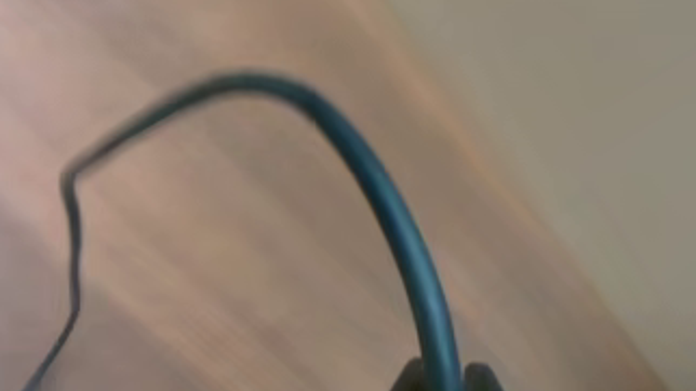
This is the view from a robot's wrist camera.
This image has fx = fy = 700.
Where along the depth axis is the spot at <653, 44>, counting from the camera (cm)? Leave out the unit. 57.7
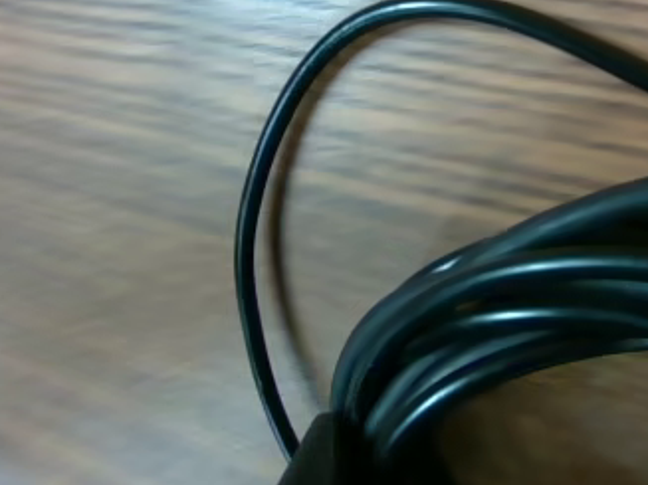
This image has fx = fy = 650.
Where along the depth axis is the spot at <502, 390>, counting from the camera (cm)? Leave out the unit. 10.6
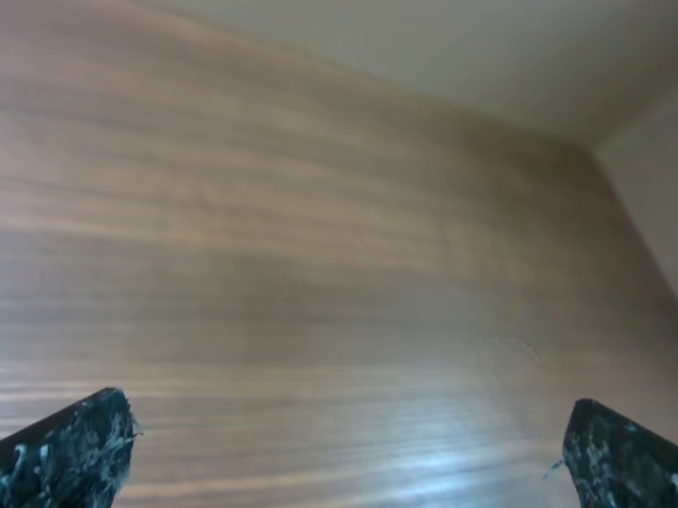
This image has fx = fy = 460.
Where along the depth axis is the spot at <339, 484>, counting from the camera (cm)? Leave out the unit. 40.7
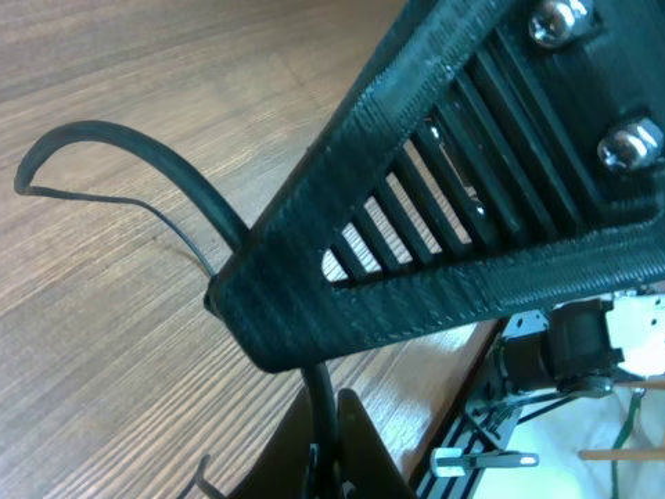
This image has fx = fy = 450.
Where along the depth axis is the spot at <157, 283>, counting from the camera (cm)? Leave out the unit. 38.9
